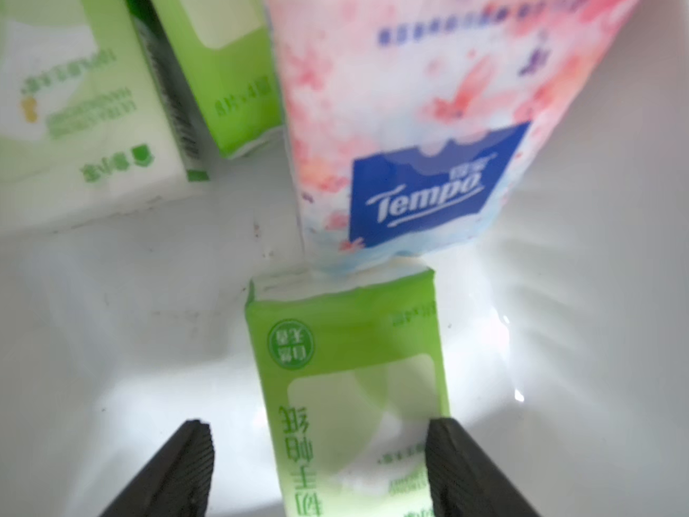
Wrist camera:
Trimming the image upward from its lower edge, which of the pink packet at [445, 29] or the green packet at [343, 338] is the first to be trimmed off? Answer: the green packet
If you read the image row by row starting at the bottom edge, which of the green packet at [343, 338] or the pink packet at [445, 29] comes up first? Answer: the green packet
